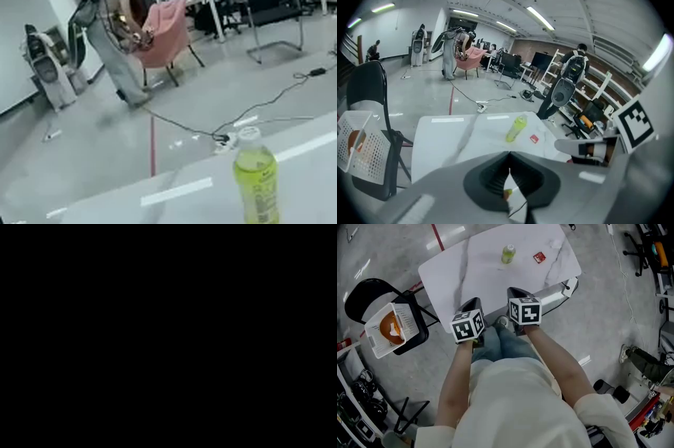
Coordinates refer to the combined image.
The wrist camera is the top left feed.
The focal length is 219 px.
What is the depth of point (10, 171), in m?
2.26
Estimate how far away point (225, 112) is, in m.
1.55
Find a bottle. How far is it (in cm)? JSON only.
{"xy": [257, 183], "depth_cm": 28.9}
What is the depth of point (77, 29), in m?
1.75
